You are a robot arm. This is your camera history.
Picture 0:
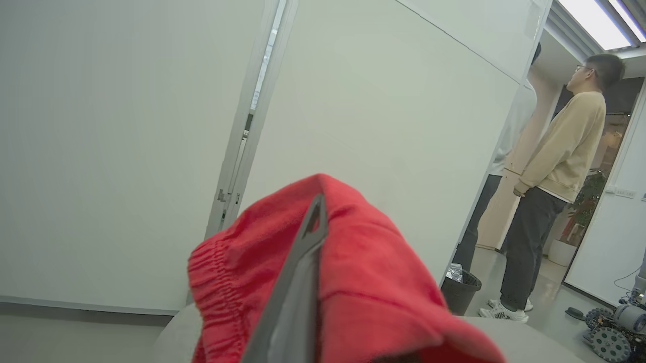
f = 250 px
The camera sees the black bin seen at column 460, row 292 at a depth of 118.4 cm.
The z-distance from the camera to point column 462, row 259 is 137.1 cm.
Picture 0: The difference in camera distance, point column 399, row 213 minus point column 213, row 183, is 24.1 cm.
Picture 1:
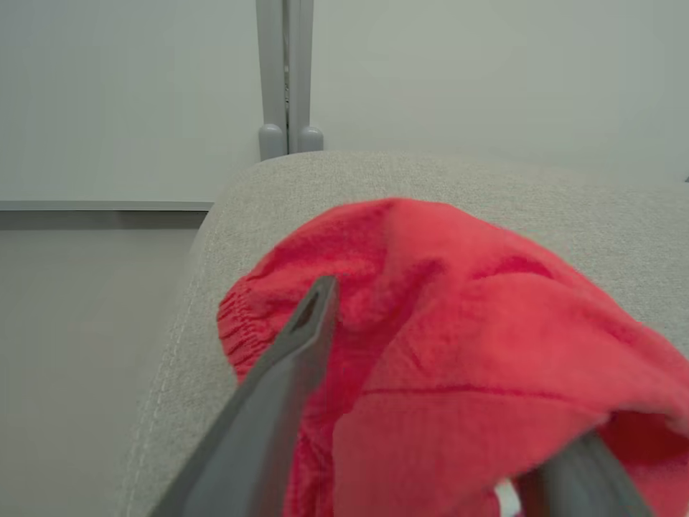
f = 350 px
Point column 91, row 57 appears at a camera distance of 52.1 cm.
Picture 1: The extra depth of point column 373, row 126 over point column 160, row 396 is 44.3 cm.
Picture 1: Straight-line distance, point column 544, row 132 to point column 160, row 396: 76.0 cm.
